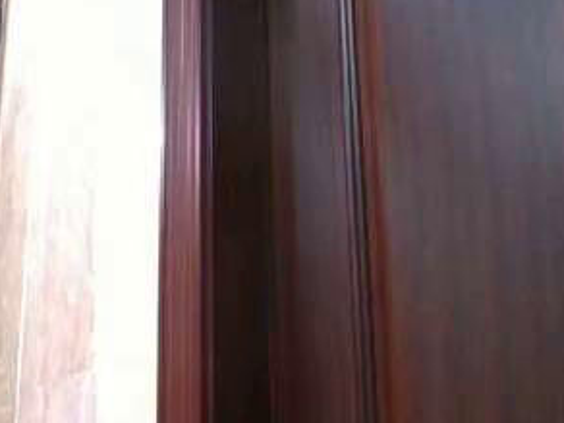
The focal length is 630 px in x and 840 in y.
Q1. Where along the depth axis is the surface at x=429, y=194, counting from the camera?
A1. approximately 0.684 m

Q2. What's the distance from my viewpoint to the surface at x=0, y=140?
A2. approximately 1.006 m

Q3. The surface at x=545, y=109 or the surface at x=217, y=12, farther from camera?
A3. the surface at x=217, y=12

